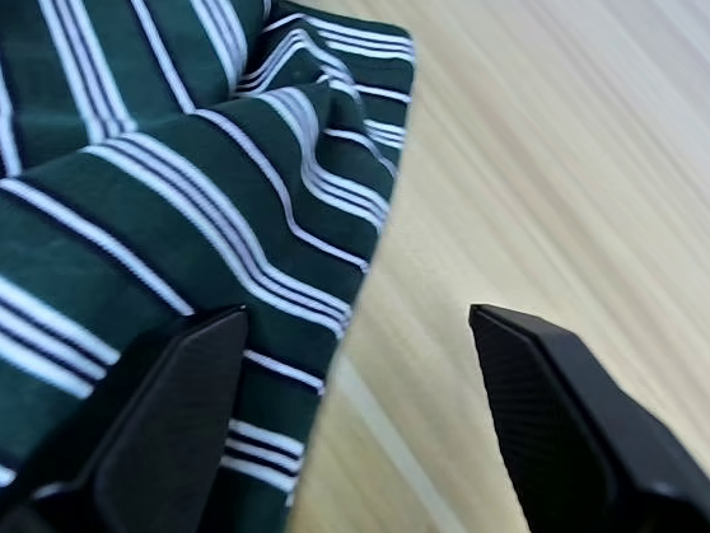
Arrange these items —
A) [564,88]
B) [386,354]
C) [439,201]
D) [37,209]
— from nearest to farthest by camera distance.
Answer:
[37,209], [386,354], [439,201], [564,88]

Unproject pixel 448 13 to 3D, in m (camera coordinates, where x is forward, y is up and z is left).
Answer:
(0.207, 0.133, -0.049)

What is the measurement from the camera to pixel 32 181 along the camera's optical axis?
0.080 metres

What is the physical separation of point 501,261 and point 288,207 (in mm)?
85

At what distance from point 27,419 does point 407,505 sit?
0.284 ft

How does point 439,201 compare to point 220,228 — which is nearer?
point 220,228

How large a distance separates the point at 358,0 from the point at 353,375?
0.168 metres

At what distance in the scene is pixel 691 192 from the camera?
22.7 centimetres

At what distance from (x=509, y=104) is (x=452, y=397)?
15.1cm

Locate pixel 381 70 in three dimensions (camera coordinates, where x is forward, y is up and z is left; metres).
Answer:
(0.158, 0.079, -0.011)

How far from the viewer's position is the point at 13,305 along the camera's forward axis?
7.2 centimetres

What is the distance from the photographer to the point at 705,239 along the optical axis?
0.691 feet

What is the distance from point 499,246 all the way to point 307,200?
79 mm

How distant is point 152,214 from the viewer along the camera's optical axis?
0.086 m

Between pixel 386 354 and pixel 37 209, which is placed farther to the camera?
pixel 386 354

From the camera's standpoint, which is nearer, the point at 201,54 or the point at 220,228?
the point at 220,228

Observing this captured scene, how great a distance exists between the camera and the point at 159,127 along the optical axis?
94 millimetres

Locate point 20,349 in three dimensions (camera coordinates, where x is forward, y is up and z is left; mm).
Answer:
(71, -15, 61)

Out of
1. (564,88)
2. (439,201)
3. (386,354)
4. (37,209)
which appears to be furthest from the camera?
(564,88)

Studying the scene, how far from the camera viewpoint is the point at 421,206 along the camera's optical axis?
0.143m

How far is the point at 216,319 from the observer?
0.084 m

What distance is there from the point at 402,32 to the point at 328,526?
0.183m

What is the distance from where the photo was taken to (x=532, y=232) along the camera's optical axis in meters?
0.161
